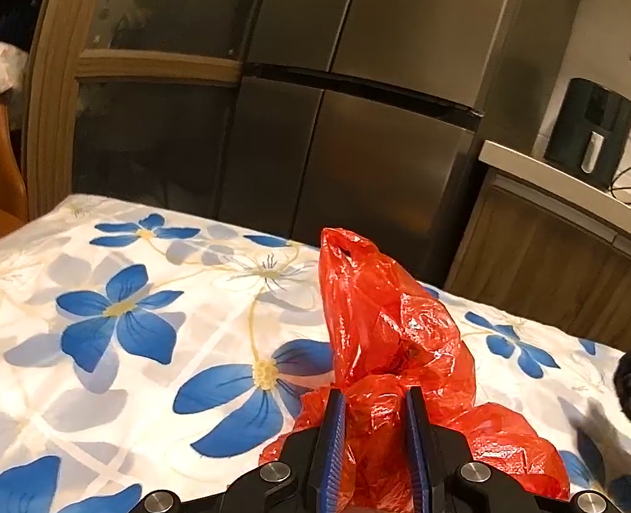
Q: The table located at 66,296 vs the spot at pixel 600,372: is the first one nearer the camera? Return a boolean.
A: True
Q: Which is nearer in depth, the spot at pixel 431,507 or the spot at pixel 415,303? Tell me briefly.
A: The nearer one is the spot at pixel 431,507.
Q: What distance separates the spot at pixel 370,286 from the camera (centimeters)? Tell me briefly.
A: That's 15.8 cm.
